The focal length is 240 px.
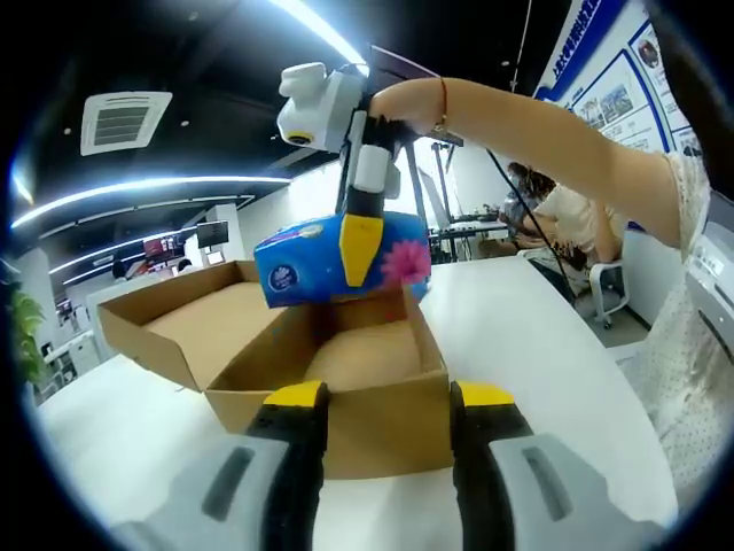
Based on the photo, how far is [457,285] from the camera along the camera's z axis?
54.8 cm

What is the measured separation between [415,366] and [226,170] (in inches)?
183.04

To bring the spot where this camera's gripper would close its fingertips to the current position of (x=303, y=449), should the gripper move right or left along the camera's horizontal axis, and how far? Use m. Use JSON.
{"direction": "left", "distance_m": 0.024}

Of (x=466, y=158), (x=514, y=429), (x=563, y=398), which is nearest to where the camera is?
(x=514, y=429)

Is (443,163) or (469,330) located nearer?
(469,330)

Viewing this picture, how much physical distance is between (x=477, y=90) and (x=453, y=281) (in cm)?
46.4

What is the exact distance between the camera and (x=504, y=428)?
64 millimetres

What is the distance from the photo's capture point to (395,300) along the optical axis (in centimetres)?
37.3

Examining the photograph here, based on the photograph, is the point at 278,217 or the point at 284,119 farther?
the point at 278,217

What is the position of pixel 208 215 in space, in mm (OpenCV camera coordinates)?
(-4368, -1573, 4690)

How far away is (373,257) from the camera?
0.547ft

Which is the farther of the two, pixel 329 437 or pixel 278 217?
pixel 278 217

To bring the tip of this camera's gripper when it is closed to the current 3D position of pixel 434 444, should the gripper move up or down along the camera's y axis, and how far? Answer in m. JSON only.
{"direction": "down", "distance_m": 0.047}

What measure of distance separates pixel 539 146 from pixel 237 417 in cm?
32.5

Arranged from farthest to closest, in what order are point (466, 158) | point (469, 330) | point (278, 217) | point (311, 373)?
1. point (278, 217)
2. point (466, 158)
3. point (469, 330)
4. point (311, 373)

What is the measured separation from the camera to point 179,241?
2.317 metres

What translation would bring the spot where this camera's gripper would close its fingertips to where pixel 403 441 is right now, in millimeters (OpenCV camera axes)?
(13, 39, -13)

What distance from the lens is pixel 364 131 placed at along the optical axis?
158 mm

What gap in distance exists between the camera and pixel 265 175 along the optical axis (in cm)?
421.5

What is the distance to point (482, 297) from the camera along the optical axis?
1.411 feet

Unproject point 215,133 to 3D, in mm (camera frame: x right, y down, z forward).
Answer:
(-2167, -1858, 2106)

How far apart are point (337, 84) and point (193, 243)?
563.3 cm

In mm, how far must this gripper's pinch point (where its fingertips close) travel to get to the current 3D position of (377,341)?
216

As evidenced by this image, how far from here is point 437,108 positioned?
0.586 ft

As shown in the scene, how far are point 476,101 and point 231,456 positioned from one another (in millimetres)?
280

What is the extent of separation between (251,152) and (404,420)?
431.4 cm

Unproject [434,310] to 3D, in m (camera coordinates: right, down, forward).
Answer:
(0.091, 0.058, 0.428)
